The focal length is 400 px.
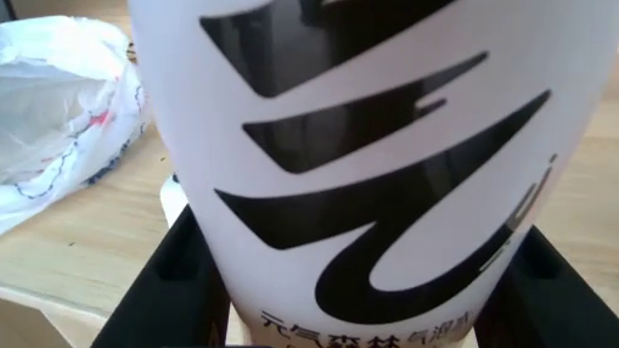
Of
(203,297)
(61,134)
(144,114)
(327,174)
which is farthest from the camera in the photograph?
(61,134)

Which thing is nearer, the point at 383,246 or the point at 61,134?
the point at 383,246

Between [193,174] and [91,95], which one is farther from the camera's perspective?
[91,95]

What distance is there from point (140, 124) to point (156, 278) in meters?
0.44

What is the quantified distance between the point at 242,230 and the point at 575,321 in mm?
61

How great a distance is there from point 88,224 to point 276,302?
375 millimetres

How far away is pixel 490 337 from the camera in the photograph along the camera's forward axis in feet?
0.28

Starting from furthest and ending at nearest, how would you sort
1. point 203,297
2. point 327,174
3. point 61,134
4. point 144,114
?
point 61,134
point 144,114
point 203,297
point 327,174

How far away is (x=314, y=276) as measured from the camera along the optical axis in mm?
66

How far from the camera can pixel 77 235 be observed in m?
0.37

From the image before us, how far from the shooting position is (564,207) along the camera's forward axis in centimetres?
30.5

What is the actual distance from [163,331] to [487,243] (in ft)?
0.19

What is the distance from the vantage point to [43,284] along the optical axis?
0.33 m

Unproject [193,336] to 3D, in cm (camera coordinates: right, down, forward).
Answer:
(-2.0, 2.8, 6.8)

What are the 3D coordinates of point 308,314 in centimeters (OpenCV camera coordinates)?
(0.0, 2.6, 7.2)

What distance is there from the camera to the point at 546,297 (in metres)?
0.07

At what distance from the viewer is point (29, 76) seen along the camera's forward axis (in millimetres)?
534

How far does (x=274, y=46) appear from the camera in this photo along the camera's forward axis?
47 millimetres

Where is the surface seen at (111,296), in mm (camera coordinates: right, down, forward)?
(-155, 96, 308)

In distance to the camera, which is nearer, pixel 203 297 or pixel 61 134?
pixel 203 297

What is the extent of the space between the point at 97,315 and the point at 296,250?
0.30 metres

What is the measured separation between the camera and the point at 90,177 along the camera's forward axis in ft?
1.41
